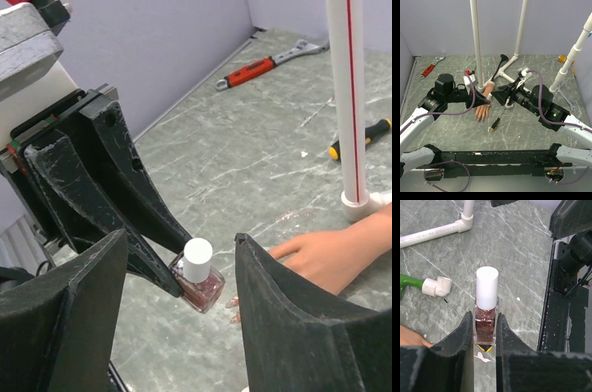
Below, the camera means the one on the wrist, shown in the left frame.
Between the upright white pipe at (349, 98) and the point at (194, 337), what's closest to the camera?
A: the point at (194, 337)
B: the upright white pipe at (349, 98)
Answer: B: the upright white pipe at (349, 98)
Which is the more faraway one, the point at (58, 284) or the point at (153, 175)?
A: the point at (58, 284)
B: the point at (153, 175)
Answer: B: the point at (153, 175)
How far does the point at (83, 333) lie from the point of view of this shot?
A: 18 cm
B: 35 cm
C: 9 cm
Answer: C: 9 cm
How far off is the point at (78, 275) from whoever took this picture?
A: 9 cm
B: 6 cm
C: 14 cm
D: 22 cm
Answer: A: 9 cm
What's the distance from my viewpoint to the point at (86, 132)?
A: 20 cm
B: 52 cm
C: 84 cm
D: 33 cm
Answer: A: 20 cm
